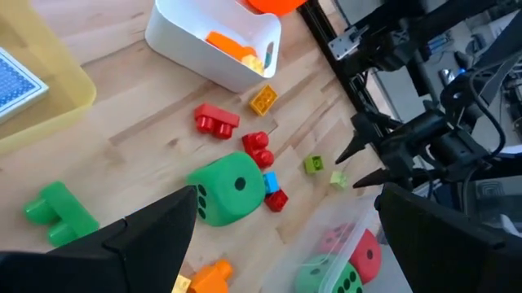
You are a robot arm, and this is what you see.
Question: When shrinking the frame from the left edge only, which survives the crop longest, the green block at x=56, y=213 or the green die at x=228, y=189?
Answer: The green die.

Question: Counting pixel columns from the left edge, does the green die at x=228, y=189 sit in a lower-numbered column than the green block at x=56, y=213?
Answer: No.

